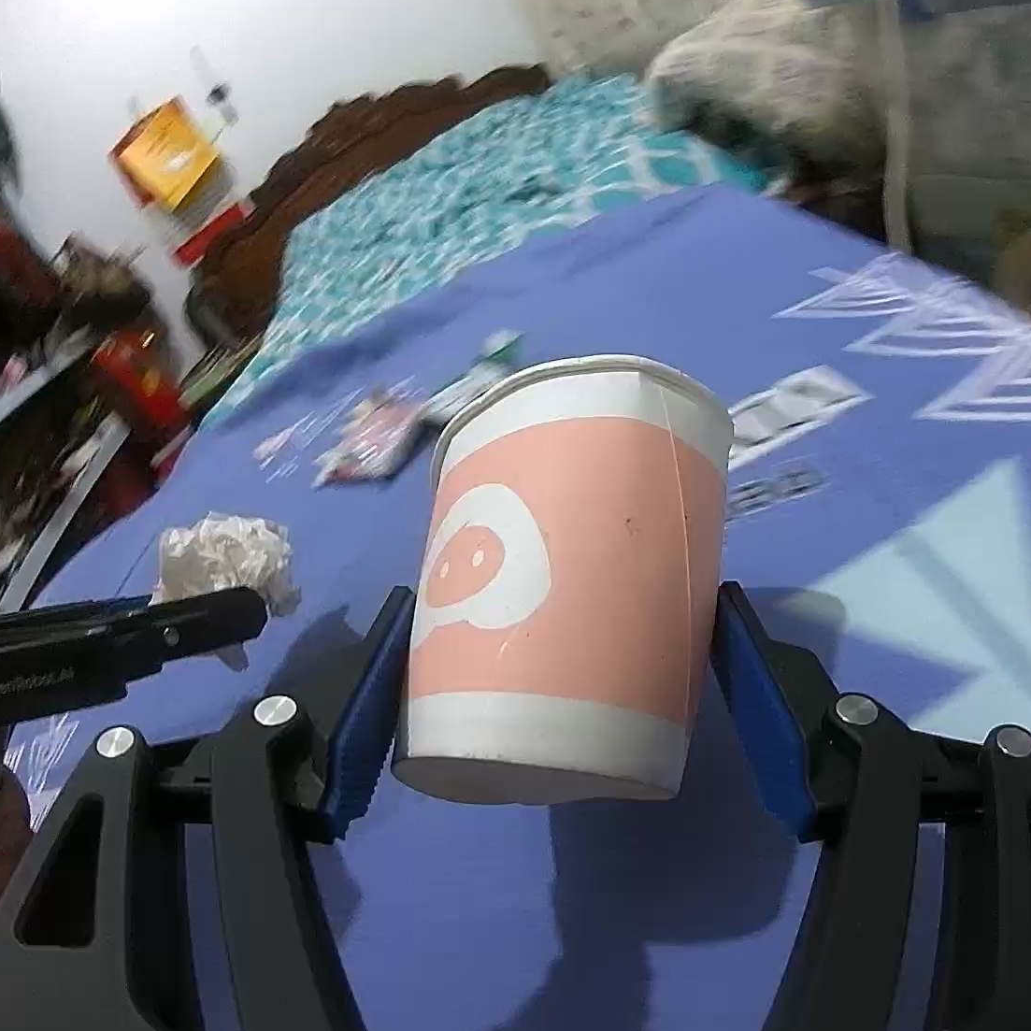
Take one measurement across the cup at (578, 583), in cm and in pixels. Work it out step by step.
Actual span ≈ 5.7 cm
Endpoints: (422, 563), (715, 602)
Apparent span = √((715 − 422)² + (602 − 563)²) = 296 px
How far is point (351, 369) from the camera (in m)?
0.593
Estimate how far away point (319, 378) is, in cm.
60.1
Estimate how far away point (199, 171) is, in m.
1.721
